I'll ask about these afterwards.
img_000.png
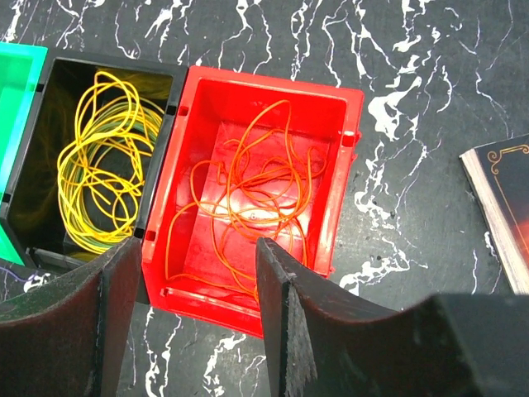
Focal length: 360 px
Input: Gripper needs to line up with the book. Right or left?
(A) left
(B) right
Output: B
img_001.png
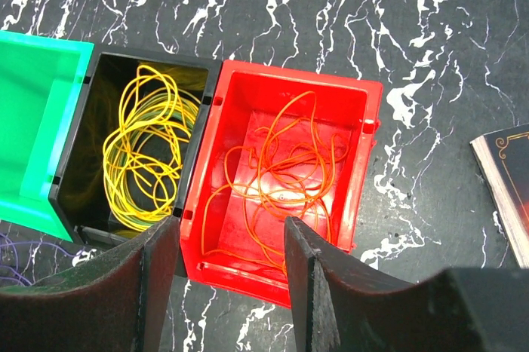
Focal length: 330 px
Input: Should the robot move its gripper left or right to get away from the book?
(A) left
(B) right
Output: A
